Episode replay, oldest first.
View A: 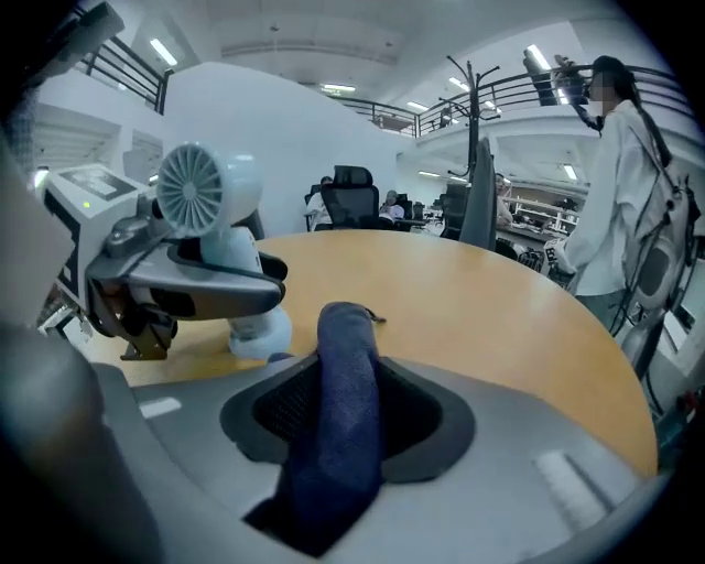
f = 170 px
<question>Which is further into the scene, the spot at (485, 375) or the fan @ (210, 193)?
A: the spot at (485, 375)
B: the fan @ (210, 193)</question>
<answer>A</answer>
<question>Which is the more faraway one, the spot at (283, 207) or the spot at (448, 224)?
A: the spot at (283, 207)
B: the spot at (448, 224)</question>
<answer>A</answer>
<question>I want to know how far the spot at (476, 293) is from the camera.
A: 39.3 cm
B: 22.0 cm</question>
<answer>B</answer>
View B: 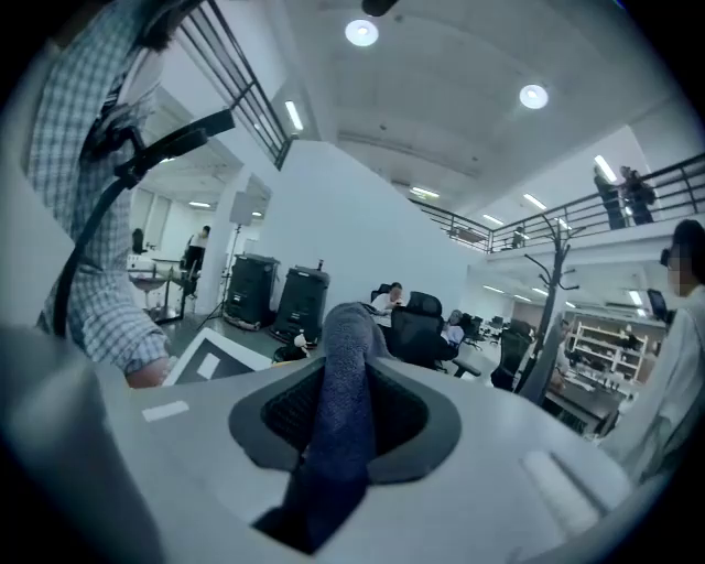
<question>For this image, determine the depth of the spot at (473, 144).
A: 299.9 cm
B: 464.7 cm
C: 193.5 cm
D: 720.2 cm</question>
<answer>A</answer>
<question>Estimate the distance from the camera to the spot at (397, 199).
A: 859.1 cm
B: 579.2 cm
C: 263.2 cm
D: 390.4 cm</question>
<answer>C</answer>
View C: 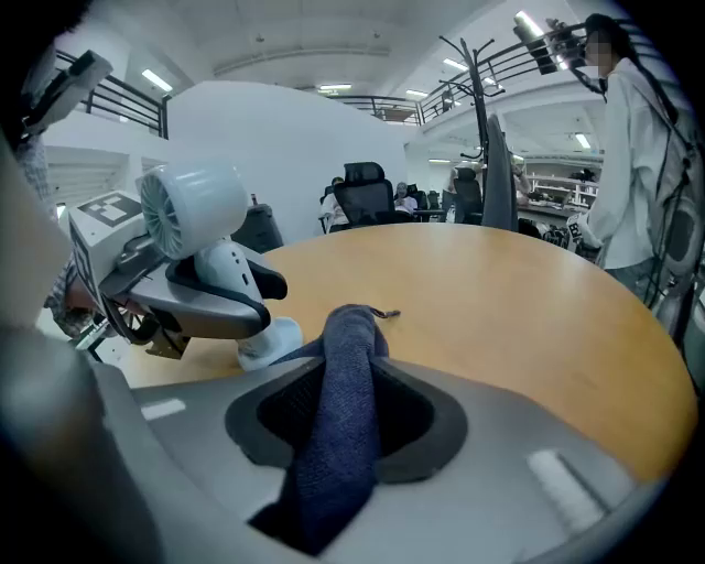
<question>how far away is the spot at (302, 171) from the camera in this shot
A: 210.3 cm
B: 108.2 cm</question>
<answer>A</answer>
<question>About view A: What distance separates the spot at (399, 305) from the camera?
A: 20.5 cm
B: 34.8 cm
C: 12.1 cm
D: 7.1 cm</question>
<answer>A</answer>
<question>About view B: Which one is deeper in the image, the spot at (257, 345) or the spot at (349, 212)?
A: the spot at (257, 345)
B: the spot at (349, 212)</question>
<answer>B</answer>
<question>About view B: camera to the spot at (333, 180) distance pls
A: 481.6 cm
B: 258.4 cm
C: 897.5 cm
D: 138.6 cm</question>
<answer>B</answer>
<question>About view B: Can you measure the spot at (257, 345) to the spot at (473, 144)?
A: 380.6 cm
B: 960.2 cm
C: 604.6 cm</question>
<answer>C</answer>
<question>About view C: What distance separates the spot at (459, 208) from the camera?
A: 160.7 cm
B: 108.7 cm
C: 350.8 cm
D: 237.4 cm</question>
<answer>A</answer>
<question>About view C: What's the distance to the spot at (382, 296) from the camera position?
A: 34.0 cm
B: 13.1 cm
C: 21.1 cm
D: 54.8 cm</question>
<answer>C</answer>
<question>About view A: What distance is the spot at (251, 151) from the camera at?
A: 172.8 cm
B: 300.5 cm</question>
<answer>A</answer>
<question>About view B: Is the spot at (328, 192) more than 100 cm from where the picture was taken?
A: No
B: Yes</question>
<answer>B</answer>
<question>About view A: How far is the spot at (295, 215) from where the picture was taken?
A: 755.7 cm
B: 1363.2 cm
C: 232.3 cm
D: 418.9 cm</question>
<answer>C</answer>
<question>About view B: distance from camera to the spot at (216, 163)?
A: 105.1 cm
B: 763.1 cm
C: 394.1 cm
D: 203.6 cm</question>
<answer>D</answer>
